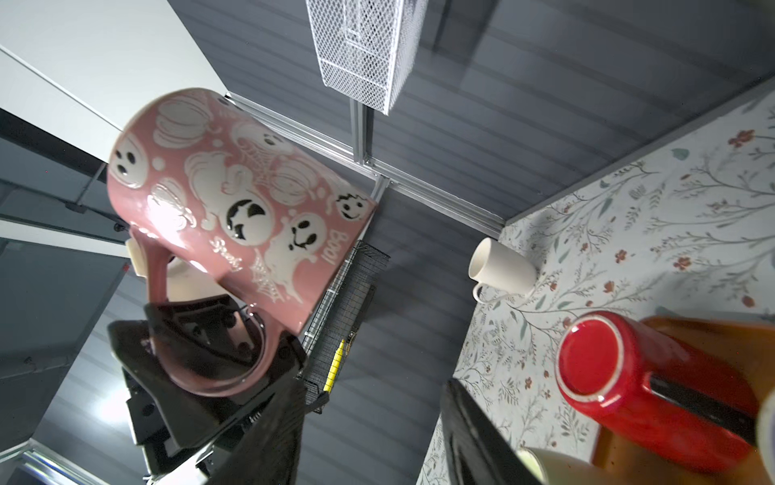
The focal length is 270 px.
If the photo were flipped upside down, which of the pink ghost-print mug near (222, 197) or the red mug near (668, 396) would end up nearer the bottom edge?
The pink ghost-print mug
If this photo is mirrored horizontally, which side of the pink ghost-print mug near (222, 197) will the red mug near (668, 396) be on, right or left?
Left
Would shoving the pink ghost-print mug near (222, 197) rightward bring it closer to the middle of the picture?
Yes
